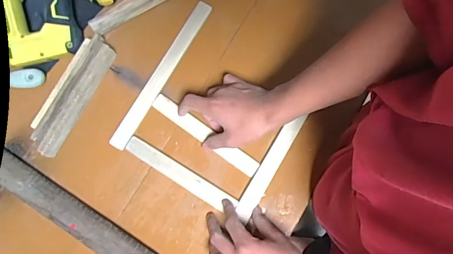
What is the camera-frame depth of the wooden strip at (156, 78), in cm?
63.8
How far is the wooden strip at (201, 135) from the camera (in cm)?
61.2
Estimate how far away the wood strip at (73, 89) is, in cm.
61.7
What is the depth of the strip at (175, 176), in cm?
60.2
